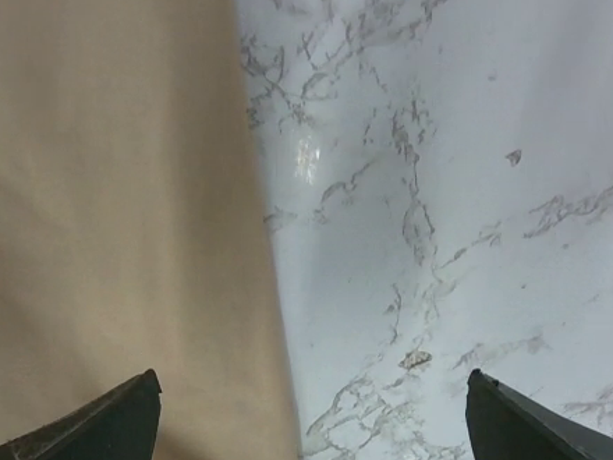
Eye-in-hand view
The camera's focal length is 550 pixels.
you're the gripper. is the tan cloth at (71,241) less than 0.16 meters from your fingertips?
Answer:
yes
